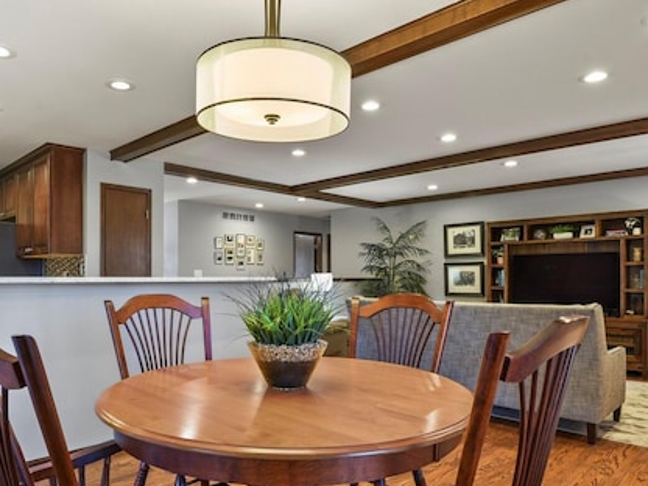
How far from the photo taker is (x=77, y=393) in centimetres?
286

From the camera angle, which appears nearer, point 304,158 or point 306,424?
point 306,424

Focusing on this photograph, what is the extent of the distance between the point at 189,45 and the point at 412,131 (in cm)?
234

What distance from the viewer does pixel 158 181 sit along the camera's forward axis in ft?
17.7

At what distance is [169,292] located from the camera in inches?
131

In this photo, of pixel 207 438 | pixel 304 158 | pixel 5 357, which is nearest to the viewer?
pixel 5 357

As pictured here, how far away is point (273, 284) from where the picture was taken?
2.17 metres

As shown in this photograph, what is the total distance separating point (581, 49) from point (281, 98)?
2.12 meters

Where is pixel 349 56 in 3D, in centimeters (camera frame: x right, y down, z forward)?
(13, -102, 287)

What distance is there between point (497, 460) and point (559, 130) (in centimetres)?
289

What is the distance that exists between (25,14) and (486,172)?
17.3 feet

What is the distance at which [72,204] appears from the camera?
4698 mm

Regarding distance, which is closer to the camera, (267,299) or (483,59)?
(267,299)

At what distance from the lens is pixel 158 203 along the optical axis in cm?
540

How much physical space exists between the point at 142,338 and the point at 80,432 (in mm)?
1228

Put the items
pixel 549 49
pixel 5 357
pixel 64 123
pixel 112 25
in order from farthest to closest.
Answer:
pixel 64 123, pixel 549 49, pixel 112 25, pixel 5 357

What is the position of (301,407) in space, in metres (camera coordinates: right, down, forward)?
(-0.06, 0.43, 1.30)

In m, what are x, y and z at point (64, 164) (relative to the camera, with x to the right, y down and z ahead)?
(-2.47, -0.75, 4.66)

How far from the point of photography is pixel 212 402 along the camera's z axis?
1326 millimetres

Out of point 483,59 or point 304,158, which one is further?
point 304,158

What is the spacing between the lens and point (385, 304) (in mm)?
2285

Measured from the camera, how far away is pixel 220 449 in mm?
992

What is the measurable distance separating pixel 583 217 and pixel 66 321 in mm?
6267
